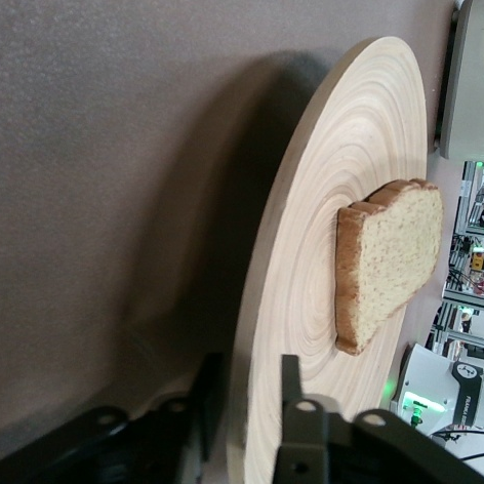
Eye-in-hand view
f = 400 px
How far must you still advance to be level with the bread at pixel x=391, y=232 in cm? 14.2
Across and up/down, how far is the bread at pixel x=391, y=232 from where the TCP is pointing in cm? right 9.6, then up 5.8
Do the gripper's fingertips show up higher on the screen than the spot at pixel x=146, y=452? yes
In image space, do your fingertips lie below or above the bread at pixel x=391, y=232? below
